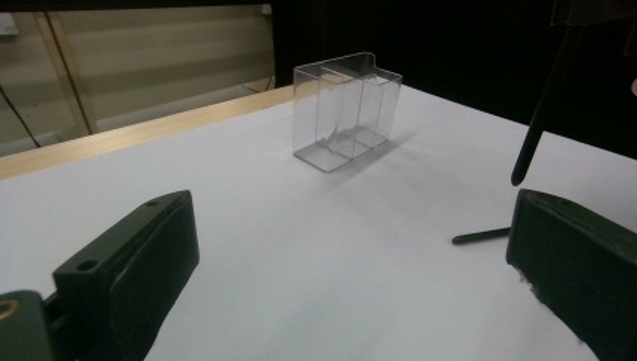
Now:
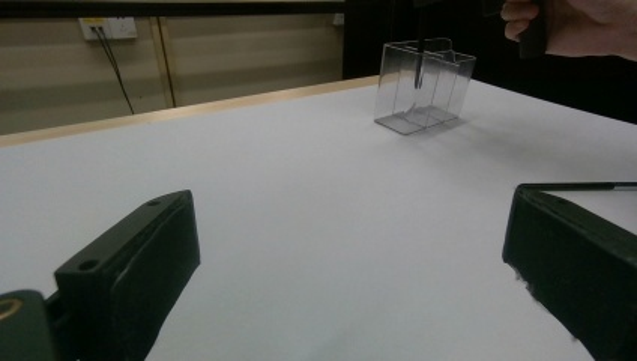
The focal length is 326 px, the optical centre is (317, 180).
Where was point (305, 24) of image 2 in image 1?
[230, 15]
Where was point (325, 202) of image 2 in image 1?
[218, 302]
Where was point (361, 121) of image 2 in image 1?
[280, 154]
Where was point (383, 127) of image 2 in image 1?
[304, 162]
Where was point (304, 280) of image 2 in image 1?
out of view
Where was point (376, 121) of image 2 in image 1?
[295, 154]
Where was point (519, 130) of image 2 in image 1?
[453, 151]
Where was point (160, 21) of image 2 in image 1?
[48, 14]
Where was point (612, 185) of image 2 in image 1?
hidden
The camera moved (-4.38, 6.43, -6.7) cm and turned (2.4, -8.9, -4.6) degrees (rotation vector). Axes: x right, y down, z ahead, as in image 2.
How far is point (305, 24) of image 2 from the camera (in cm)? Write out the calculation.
In image 1: (230, 15)
Lens distortion: small
Corrected for the turn = (230, 15) rotated by (-2.4, 8.9, 4.6) degrees = (296, 32)
Parallax in x = 296 - 305 = -9 px, too small to triangulate
Depth ≈ 156.5 cm
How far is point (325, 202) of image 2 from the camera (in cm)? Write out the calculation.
In image 1: (218, 302)
Lens distortion: small
Corrected for the turn = (218, 302) rotated by (-2.4, 8.9, 4.6) degrees = (260, 307)
Parallax in y = 307 - 202 = 105 px
Pixels from centre = 307 - 180 = 127 px
Depth = (focal length · move down - pixels from centre · move ahead) / parallax = (326 · 6.43 - 127 · (-6.7)) / 105 = (2096.18 - (-850.9)) / 105 = 2947.08 / 105 = 28.1 cm
